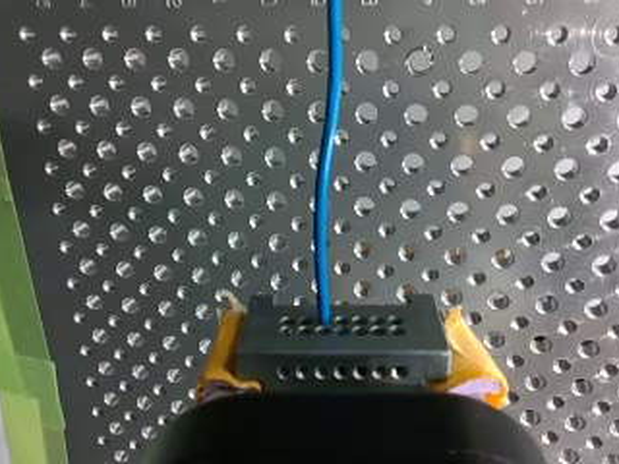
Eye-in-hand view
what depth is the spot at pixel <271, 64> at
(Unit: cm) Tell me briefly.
About 24cm from the camera.
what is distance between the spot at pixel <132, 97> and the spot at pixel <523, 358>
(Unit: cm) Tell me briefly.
About 21cm.
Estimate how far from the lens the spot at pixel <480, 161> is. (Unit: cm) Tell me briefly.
About 23cm from the camera.
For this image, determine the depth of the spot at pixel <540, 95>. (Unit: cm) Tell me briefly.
Around 22cm.
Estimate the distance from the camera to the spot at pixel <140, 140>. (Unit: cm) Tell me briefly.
Its depth is about 27cm.
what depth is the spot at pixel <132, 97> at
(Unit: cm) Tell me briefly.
26cm from the camera.
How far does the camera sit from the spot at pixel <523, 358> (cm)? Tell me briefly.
Maybe 26cm.
